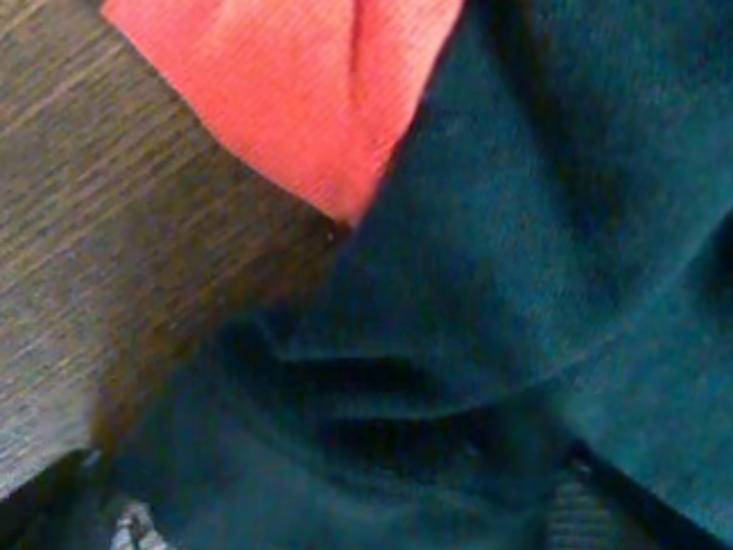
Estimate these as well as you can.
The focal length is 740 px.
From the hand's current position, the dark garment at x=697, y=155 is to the right.
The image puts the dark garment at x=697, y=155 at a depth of 0.07 metres.
